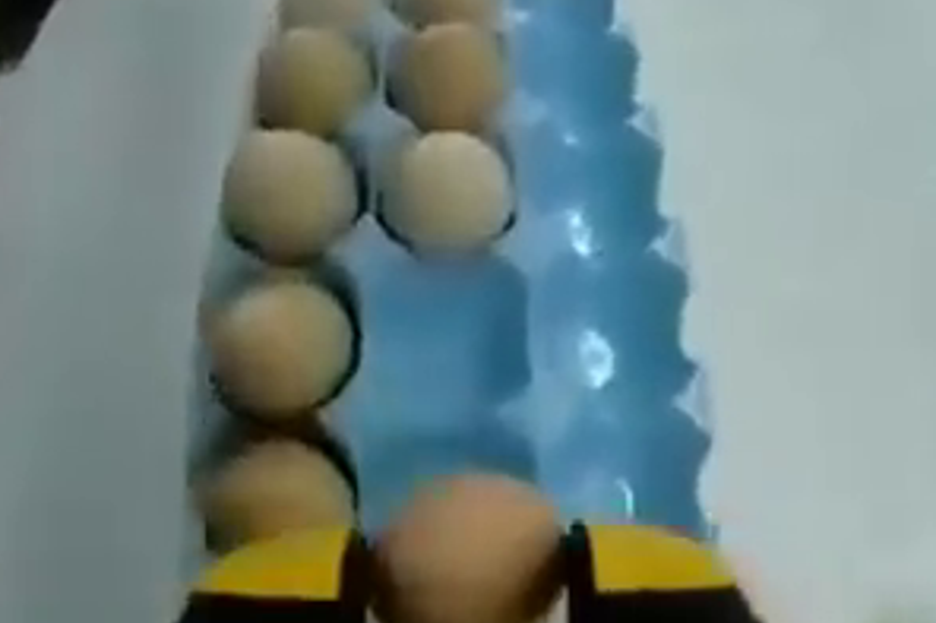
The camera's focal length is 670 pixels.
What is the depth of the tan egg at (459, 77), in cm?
21.7
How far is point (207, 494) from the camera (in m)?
0.152
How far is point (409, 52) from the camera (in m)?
0.218
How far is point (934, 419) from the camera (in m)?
0.189
